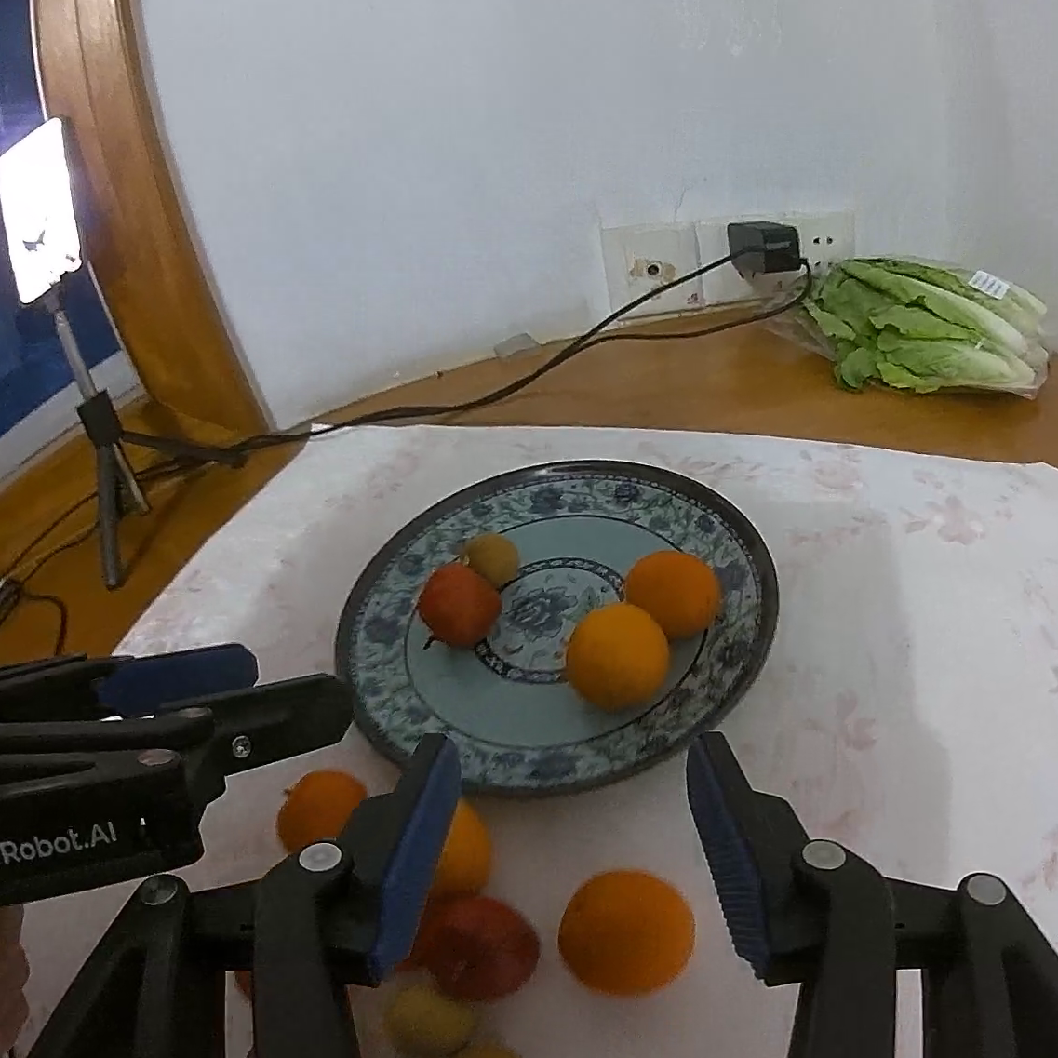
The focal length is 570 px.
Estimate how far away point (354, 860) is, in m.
0.076
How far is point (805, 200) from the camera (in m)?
0.424
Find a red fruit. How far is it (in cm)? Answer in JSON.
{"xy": [462, 605], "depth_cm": 21.0}
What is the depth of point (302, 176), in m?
0.326
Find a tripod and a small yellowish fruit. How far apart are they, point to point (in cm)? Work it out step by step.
Tripod: pixel (100, 421), depth ≈ 33.0 cm
Small yellowish fruit: pixel (494, 556), depth ≈ 23.4 cm
Gap in the image plane ≈ 37.4 cm
Depth gap = 33.0 − 23.4 = 9.6 cm
Straight-line distance = √(gap in the image plane² + depth gap²) = √(37.4² + 9.6²) = 38.6 cm
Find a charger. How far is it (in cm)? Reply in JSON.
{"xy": [762, 245], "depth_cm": 38.0}
